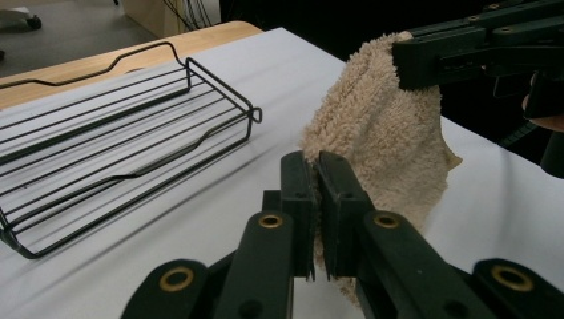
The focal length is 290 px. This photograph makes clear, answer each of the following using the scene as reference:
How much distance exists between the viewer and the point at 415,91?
0.147m

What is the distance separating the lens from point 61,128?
0.926 feet

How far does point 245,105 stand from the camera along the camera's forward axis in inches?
13.65

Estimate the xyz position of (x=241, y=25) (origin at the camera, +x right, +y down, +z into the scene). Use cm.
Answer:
(-7.7, -25.1, 53.8)

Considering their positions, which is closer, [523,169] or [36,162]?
[36,162]

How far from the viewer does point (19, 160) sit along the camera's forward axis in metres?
0.250

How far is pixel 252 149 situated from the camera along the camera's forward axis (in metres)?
0.298

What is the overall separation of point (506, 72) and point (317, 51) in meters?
0.367

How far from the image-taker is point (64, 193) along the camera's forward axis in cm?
23.4

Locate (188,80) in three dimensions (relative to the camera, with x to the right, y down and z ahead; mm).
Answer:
(-110, -93, 338)

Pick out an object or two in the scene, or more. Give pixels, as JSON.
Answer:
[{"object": "wire rack", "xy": [100, 140]}]

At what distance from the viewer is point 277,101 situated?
0.360m

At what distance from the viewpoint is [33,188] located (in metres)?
0.234

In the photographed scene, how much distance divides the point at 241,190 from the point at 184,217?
0.176 feet

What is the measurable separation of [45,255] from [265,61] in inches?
13.32

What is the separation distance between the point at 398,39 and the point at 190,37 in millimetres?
424

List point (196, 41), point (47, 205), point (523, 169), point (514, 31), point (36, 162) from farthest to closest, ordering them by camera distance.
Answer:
point (196, 41) > point (523, 169) > point (36, 162) > point (47, 205) > point (514, 31)

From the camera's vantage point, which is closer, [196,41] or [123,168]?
[123,168]
